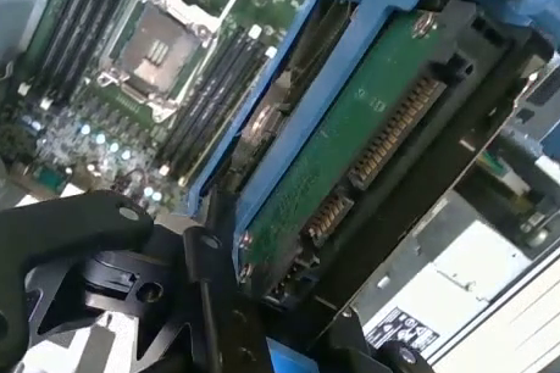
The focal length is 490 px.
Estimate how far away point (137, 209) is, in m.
0.115
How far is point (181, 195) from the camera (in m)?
0.483
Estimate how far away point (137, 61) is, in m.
0.421
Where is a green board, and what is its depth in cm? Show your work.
Location: (392, 63)
Opposite edges: (253, 264), (412, 35)
Size in pixels = √((412 − 253)² + (264 − 35)²) = 279 px
Physical size ≈ 6.4 cm
Depth = focal length × physical size ÷ size in pixels = 490 × 6.4 ÷ 279 = 11.2 cm
